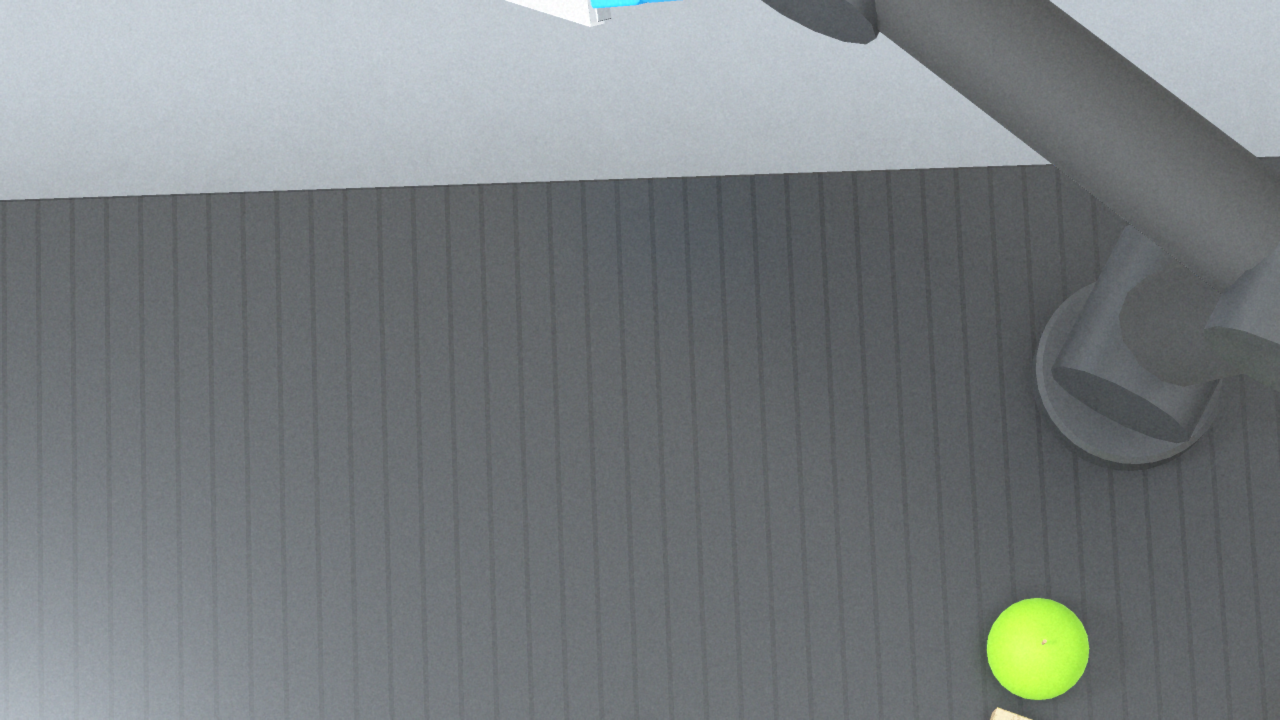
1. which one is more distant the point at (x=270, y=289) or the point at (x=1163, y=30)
The farther one is the point at (x=1163, y=30).
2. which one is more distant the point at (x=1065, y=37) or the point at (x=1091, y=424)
The farther one is the point at (x=1091, y=424).
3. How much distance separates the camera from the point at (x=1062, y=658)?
Close to 251 centimetres.
